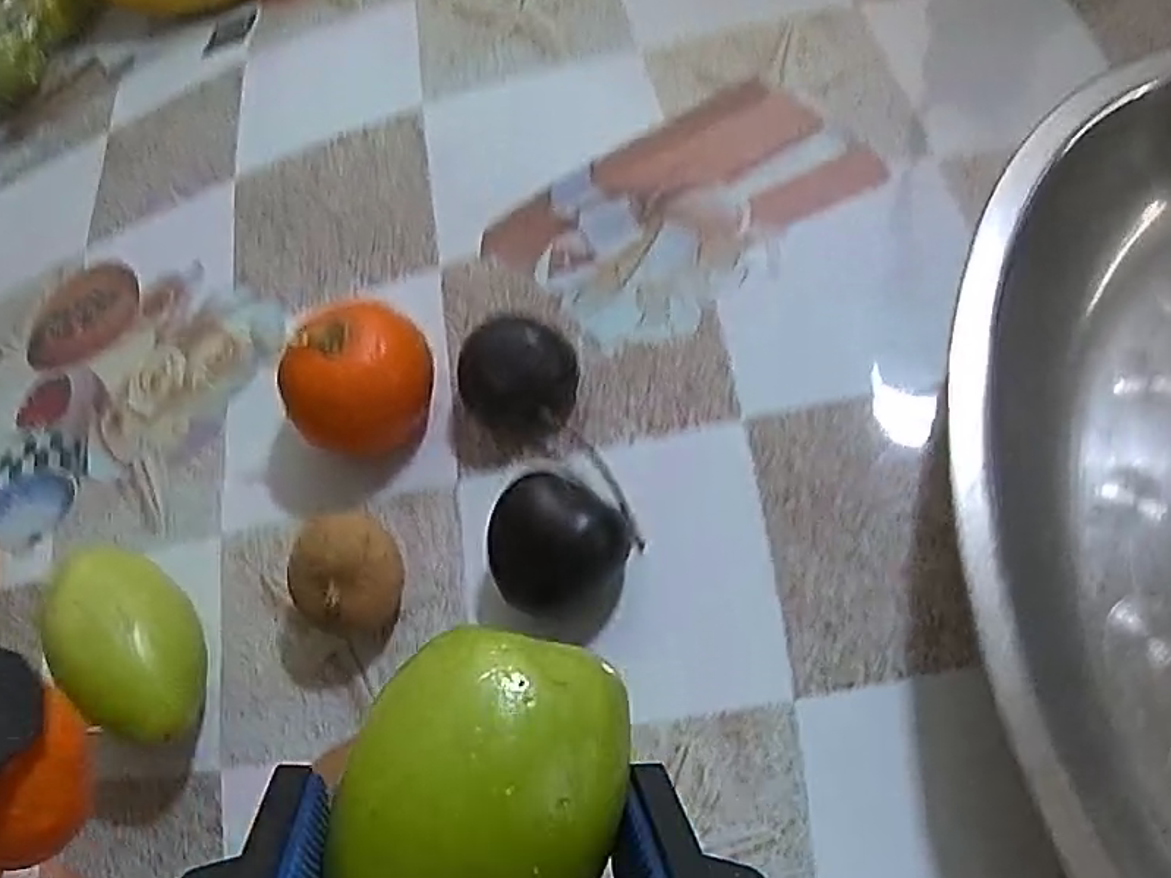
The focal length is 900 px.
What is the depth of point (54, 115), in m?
0.330
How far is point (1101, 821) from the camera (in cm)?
11.2
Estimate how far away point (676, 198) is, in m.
0.204
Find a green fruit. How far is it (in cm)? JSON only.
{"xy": [474, 836], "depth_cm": 9.9}
